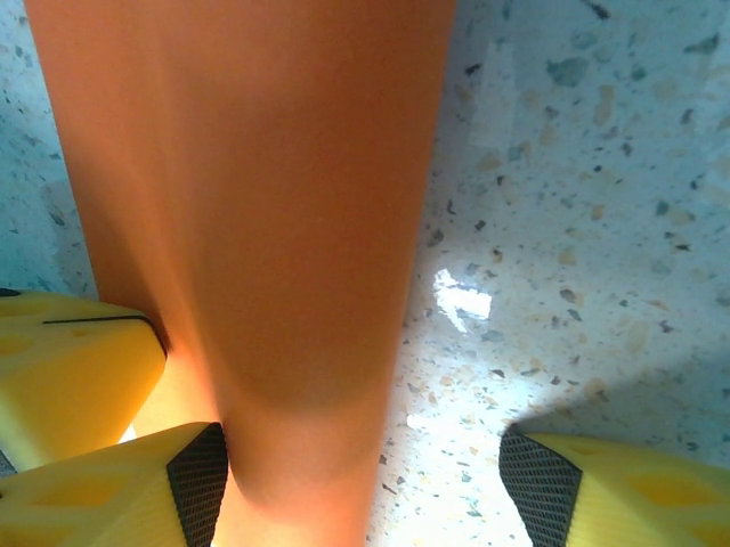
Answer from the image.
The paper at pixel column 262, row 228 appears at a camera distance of 7 cm.
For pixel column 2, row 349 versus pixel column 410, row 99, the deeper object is pixel column 2, row 349.
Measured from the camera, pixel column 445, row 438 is 10 cm away.
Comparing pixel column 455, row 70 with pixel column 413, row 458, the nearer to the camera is pixel column 455, row 70.
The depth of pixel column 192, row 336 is 10 cm.
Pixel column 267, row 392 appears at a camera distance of 9 cm.
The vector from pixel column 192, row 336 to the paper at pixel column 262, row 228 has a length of 4 cm.
